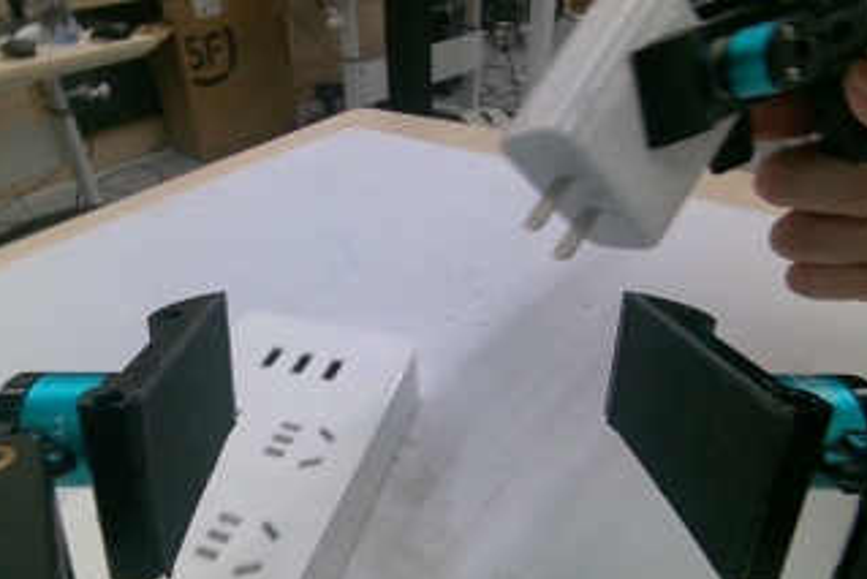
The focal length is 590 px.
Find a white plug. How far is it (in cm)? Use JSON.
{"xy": [615, 183], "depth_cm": 14.0}
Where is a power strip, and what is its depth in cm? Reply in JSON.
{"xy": [324, 376], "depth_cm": 23.6}
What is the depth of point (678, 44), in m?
0.132
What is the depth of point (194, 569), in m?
0.169
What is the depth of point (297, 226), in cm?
41.8
